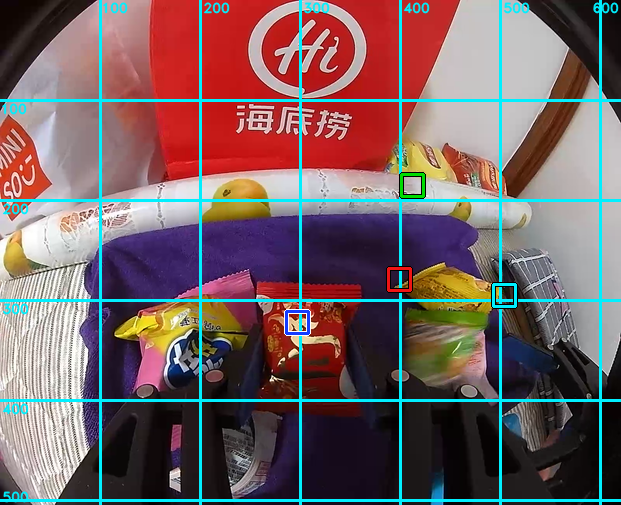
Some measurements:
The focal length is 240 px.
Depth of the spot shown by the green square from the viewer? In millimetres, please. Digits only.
205
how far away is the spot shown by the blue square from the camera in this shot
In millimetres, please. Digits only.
106
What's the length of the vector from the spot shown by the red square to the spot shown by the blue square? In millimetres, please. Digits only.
135
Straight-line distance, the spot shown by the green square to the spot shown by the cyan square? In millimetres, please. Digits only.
211
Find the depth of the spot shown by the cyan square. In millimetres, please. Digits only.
244
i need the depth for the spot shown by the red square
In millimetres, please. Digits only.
206
